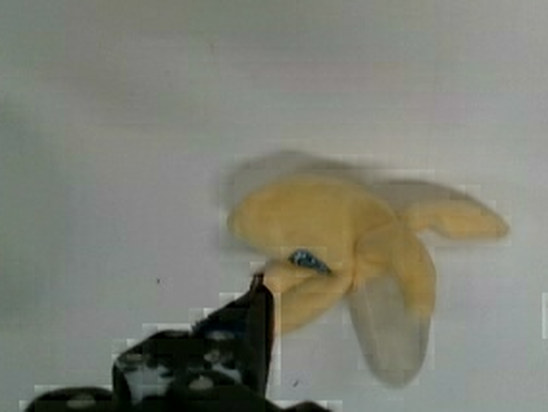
farther item, pixel [227, 391] vs pixel [122, 74]	pixel [122, 74]
distance camera to pixel [29, 131]	288 mm
line length pixel [277, 25] to pixel [122, 74]	78 mm
